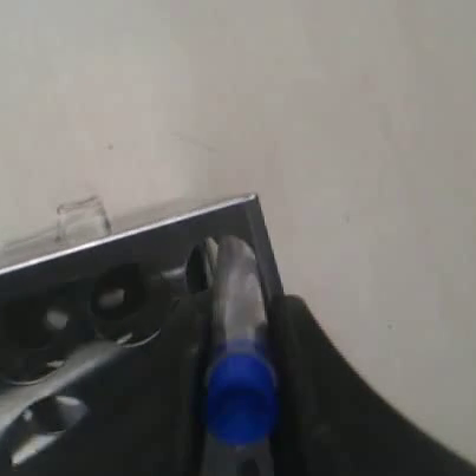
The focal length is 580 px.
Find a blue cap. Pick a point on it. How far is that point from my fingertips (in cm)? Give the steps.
Where the fingertips would meet: pixel (241, 336), depth ≈ 12.0 cm
Blue cap: pixel (241, 396), depth ≈ 8.7 cm
Ahead = object depth − fingertip depth = 8.7 − 12.0 = -3.3 cm
Right of the fingertips ≈ 0.0 cm
Down from the fingertips ≈ 0.0 cm
Total distance = √(ahead² + right² + down²) = √((-3.3)² + 0.0² + 0.0²) = 3.3 cm
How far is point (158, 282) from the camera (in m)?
0.157
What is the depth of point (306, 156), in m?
0.265
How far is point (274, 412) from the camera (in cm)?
8.8
